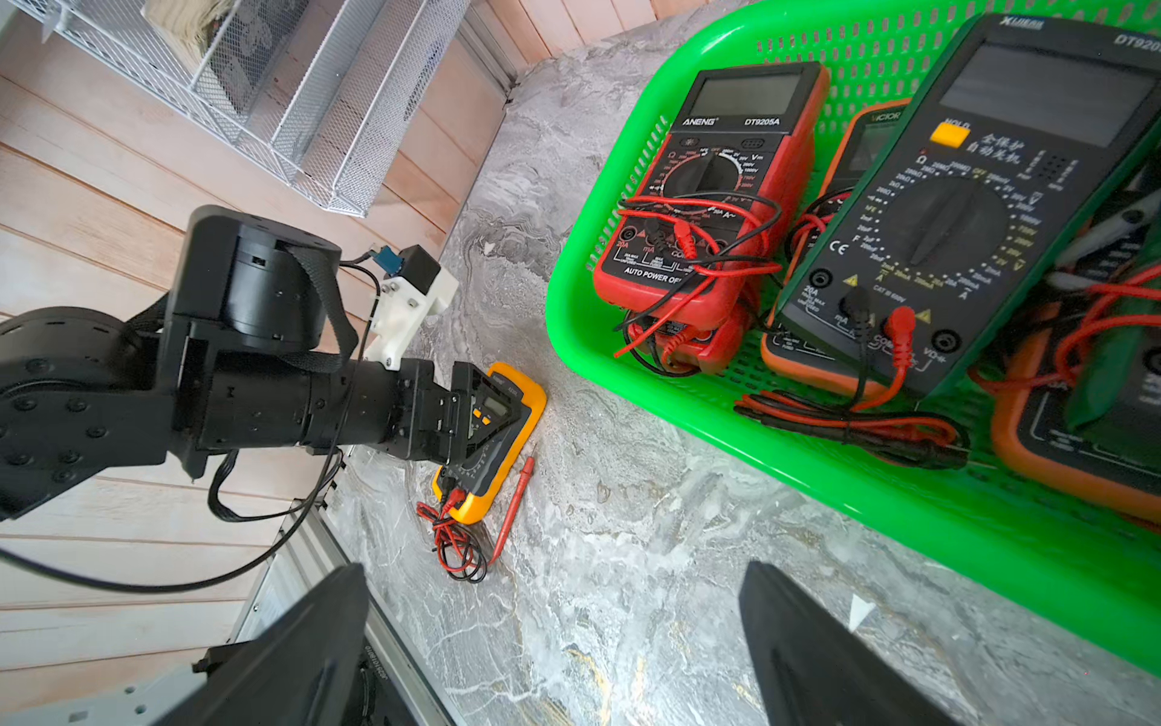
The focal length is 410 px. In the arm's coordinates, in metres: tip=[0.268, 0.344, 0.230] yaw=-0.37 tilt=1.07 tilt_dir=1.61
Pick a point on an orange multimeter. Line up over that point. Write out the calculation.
Orange multimeter: at (796, 359)
Spot straight below the gripper: (764, 585)
Error right in the image ≈ 0.050 m
Error up in the image ≈ 0.113 m
Image right, in the arm's axes = (cos(yaw), sin(yaw)) = (cos(-0.37), sin(-0.37)) = (0.932, -0.362)
Image up, in the arm's axes = (-sin(yaw), cos(yaw)) = (0.362, 0.932)
Move = error right * image right + error up * image up = 0.050 * (0.932, -0.362) + 0.113 * (0.362, 0.932) = (0.088, 0.087) m
Goal = tip + move = (0.268, 0.344) + (0.088, 0.087) = (0.356, 0.431) m
Distance to move = sqrt(0.088^2 + 0.087^2) = 0.124 m
Already lined up (within 0.02 m)? 0.124 >= 0.02, so no
